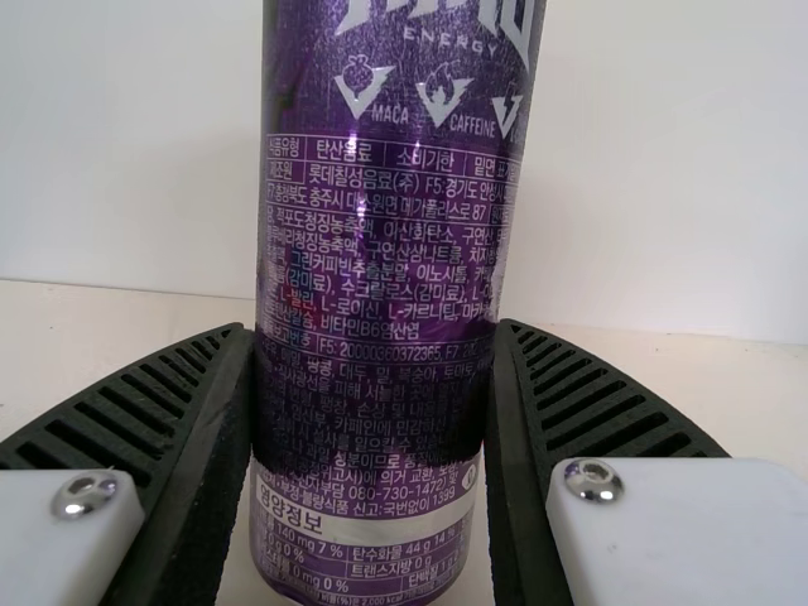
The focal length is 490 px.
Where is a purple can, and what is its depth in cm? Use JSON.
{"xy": [380, 253], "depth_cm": 8.8}
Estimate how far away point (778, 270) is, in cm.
24.3
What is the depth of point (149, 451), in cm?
8.1
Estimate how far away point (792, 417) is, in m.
0.216
